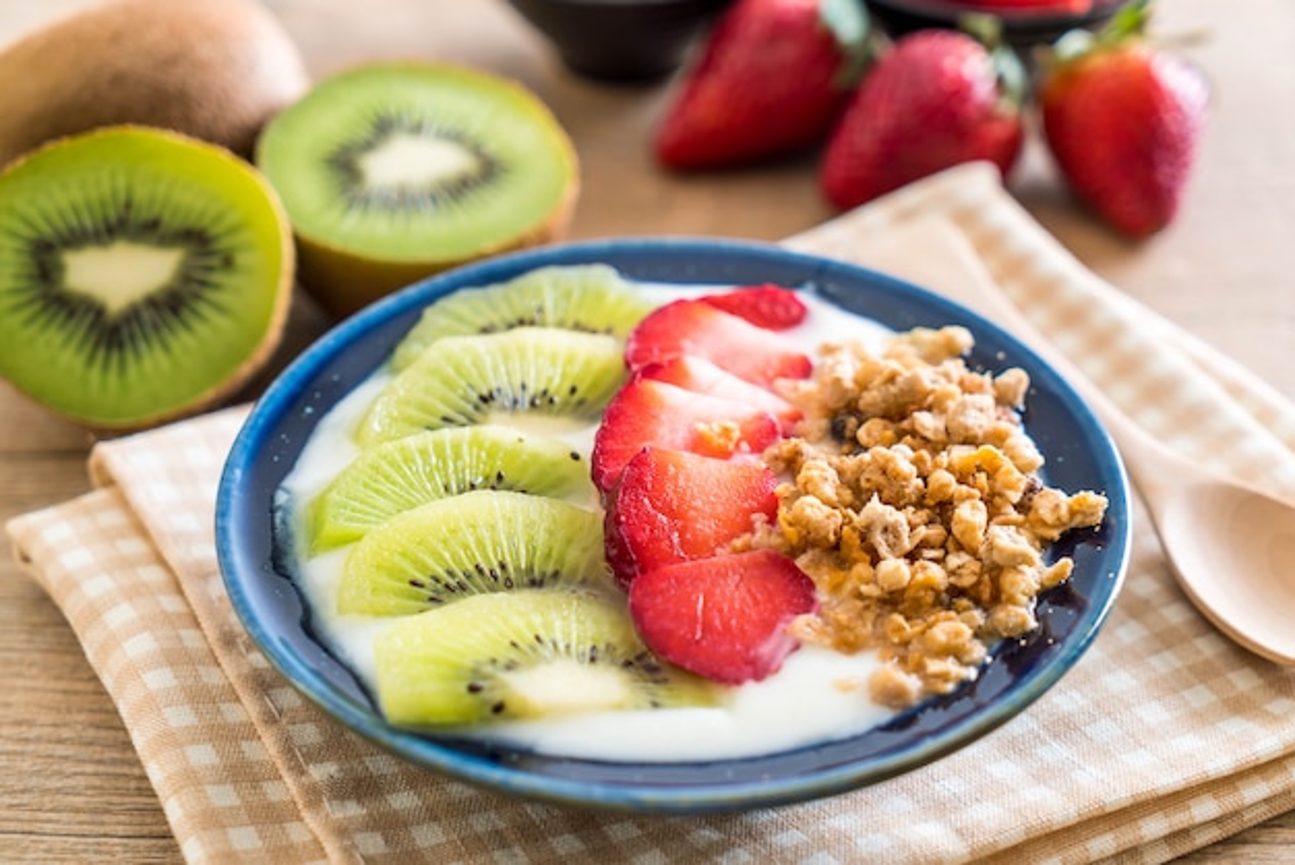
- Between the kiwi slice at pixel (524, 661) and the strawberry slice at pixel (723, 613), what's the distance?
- about 3.1 cm
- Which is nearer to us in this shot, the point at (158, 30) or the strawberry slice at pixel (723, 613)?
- the strawberry slice at pixel (723, 613)
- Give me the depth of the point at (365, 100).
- about 51.9 cm
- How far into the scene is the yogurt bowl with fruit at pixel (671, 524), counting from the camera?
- about 35.0 cm
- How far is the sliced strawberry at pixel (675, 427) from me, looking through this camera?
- about 37.1 cm
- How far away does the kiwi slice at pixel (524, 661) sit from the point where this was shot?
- about 33.2 cm
